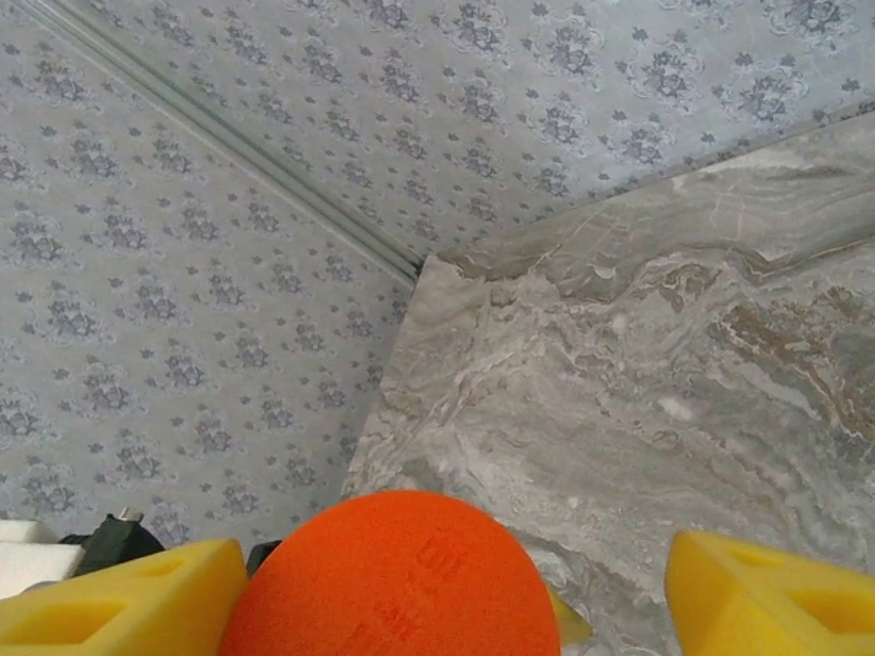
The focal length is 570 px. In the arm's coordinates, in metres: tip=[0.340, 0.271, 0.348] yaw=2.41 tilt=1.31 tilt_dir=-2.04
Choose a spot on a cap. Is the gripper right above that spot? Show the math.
Cap: pixel (391, 595)
Where the gripper would land: (456, 563)
Error right in the picture ≈ -0.003 m
Error up in the picture ≈ -0.007 m
Picture right, in the arm's axes = (cos(yaw), sin(yaw)) = (cos(2.41), sin(2.41)) = (-0.744, 0.668)
Picture up, in the arm's axes = (-sin(yaw), cos(yaw)) = (-0.668, -0.744)
Move = error right · picture right + error up · picture up = -0.003 · (-0.744, 0.668) + (-0.007) · (-0.668, -0.744) = (0.007, 0.003) m
Goal = tip + move = (0.340, 0.271) + (0.007, 0.003) = (0.347, 0.274) m
Length of the move = √(0.007² + 0.003²) = 0.008 m
Lined up (within 0.02 m)? 0.008 < 0.02, so yes
